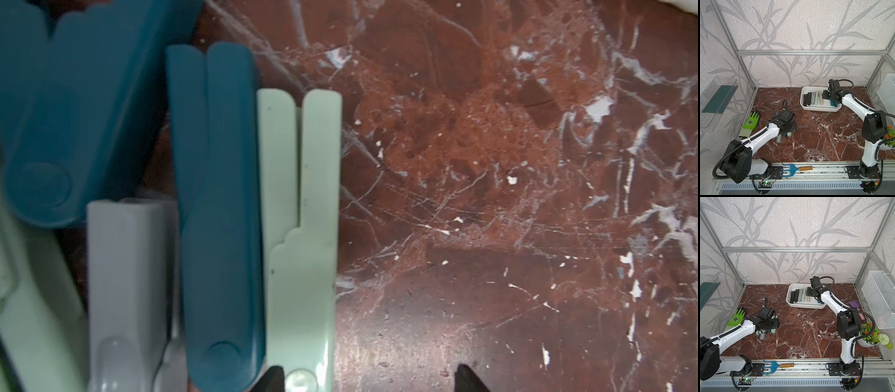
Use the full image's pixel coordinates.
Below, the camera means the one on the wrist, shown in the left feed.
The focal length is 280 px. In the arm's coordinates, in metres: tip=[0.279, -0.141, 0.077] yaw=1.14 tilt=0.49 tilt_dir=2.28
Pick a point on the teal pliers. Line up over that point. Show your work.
Teal pliers: at (215, 215)
Going straight down, the gripper lands at: (342, 313)
Gap right in the picture ≈ -0.058 m
Gap up in the picture ≈ 0.052 m
Picture right, in the arm's axes = (cos(yaw), sin(yaw)) = (cos(1.14), sin(1.14)) = (0.418, 0.909)
Picture up, in the arm's axes = (-sin(yaw), cos(yaw)) = (-0.909, 0.418)
Move = gap right × picture right + gap up × picture up = -0.058 × (0.418, 0.909) + 0.052 × (-0.909, 0.418) = (-0.072, -0.031) m
Goal = tip + move = (0.279, -0.141) + (-0.072, -0.031) = (0.207, -0.172) m
Distance to move = √((-0.072)² + (-0.031)²) = 0.078 m
Lined up already (within 0.02 m)? 0.078 ≥ 0.02, so no
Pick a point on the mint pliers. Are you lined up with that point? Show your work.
Mint pliers: at (300, 240)
Going straight down, the gripper lands at: (342, 313)
Gap right in the picture ≈ -0.023 m
Gap up in the picture ≈ 0.041 m
Picture right, in the arm's axes = (cos(yaw), sin(yaw)) = (cos(1.14), sin(1.14)) = (0.418, 0.909)
Picture up, in the arm's axes = (-sin(yaw), cos(yaw)) = (-0.909, 0.418)
Move = gap right × picture right + gap up × picture up = -0.023 × (0.418, 0.909) + 0.041 × (-0.909, 0.418) = (-0.047, -0.004) m
Goal = tip + move = (0.279, -0.141) + (-0.047, -0.004) = (0.232, -0.145) m
Distance to move = √((-0.047)² + (-0.004)²) = 0.047 m
Lined up (within 0.02 m)? 0.047 ≥ 0.02, so no
